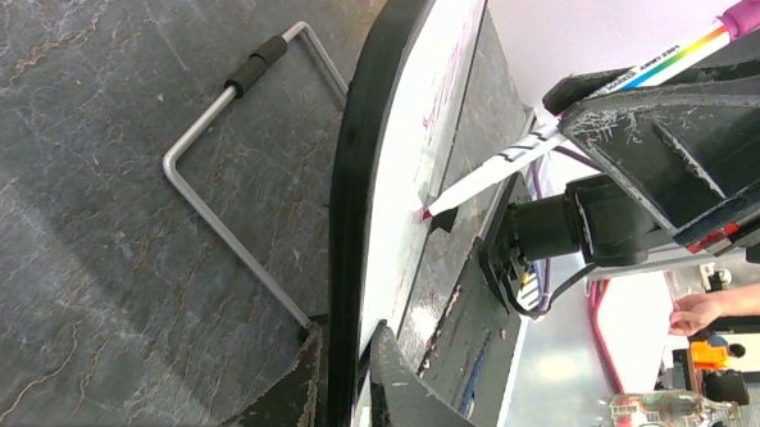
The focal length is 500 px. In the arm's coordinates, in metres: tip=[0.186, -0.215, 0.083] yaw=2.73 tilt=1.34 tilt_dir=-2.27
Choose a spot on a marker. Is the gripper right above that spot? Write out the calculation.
Marker: pixel (738, 22)
Going straight down, the gripper lands at: (189, 367)
Offset right in the picture ≈ 0.073 m
Offset up in the picture ≈ 0.107 m
Picture right, in the arm's axes = (cos(yaw), sin(yaw)) = (cos(2.73), sin(2.73)) = (-0.916, 0.400)
Picture up, in the arm's axes = (-sin(yaw), cos(yaw)) = (-0.400, -0.916)
Move = offset right · picture right + offset up · picture up = 0.073 · (-0.916, 0.400) + 0.107 · (-0.400, -0.916) = (-0.110, -0.069) m
New position = tip + move = (0.186, -0.215) + (-0.110, -0.069) = (0.076, -0.284) m
Distance to move = √((-0.110)² + (-0.069)²) = 0.130 m
Lined up (within 0.02 m)? 0.130 ≥ 0.02, so no
